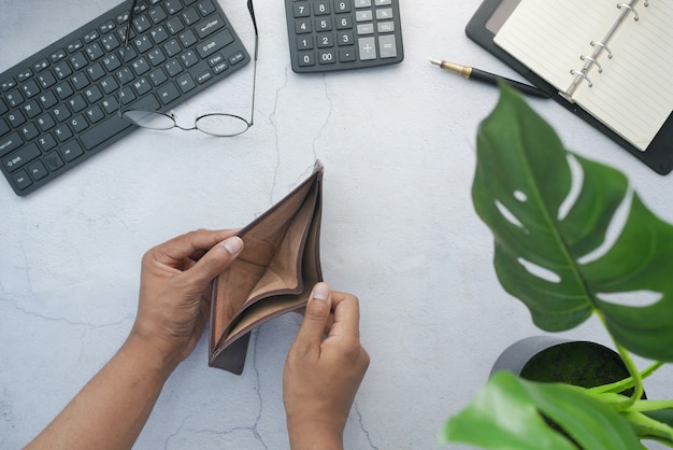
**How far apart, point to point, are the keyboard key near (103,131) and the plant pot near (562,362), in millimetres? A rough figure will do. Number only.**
475

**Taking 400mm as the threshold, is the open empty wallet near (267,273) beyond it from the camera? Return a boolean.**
True

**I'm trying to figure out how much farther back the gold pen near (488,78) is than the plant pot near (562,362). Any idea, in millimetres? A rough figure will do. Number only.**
123

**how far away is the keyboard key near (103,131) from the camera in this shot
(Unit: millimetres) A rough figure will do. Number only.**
924

